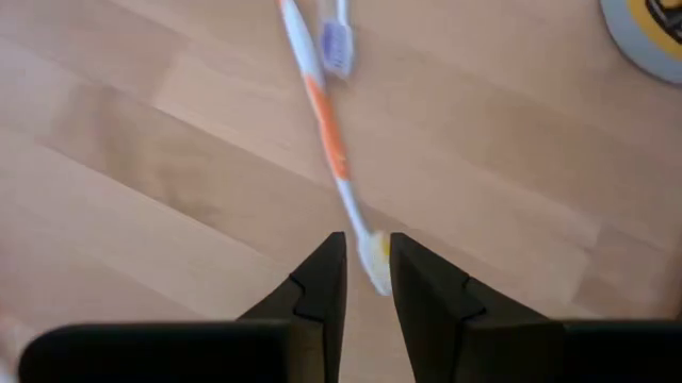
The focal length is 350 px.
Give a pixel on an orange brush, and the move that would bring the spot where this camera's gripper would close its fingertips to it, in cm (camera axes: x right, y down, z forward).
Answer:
(330, 144), offset (-1.5, -4.4, 8.5)

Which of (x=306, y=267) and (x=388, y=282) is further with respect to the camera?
(x=388, y=282)

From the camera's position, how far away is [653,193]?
188 mm

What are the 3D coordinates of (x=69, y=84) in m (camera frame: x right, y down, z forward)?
(-0.159, -0.062, 0.203)

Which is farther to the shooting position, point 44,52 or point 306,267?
point 44,52

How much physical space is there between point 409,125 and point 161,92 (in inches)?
5.71

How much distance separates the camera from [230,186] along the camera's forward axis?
195mm

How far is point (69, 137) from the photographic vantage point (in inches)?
7.87

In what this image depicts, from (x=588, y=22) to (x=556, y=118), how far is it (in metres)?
0.060

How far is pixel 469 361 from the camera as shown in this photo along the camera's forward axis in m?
0.058

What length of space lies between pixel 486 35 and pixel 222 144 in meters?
0.164

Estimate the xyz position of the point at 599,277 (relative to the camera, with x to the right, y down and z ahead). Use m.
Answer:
(0.141, 0.047, 0.185)

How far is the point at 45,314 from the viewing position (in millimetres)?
191

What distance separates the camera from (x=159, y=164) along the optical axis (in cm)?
19.7

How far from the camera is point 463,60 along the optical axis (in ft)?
0.649

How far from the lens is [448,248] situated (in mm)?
189

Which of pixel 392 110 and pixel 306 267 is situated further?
pixel 392 110

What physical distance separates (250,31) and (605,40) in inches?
8.07
